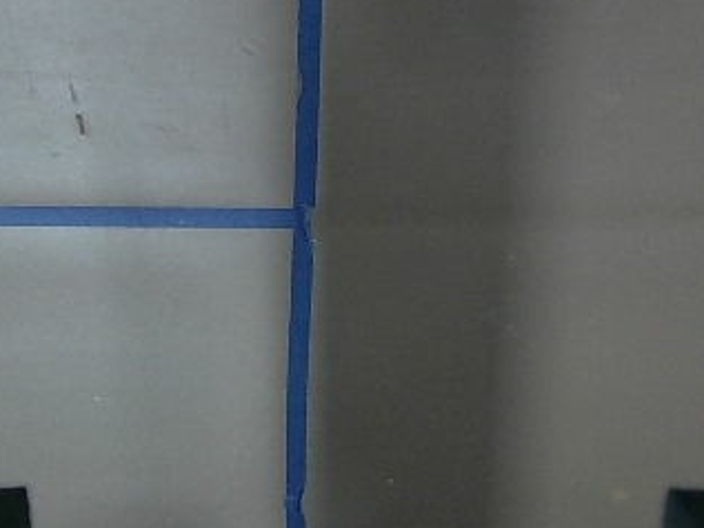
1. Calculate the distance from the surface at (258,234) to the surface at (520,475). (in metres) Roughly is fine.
about 0.19 m
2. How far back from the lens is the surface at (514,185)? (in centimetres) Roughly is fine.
about 49 cm
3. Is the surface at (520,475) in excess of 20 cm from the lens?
yes
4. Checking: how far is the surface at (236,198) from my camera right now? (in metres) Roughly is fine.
about 0.48 m
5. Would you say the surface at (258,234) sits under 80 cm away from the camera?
yes
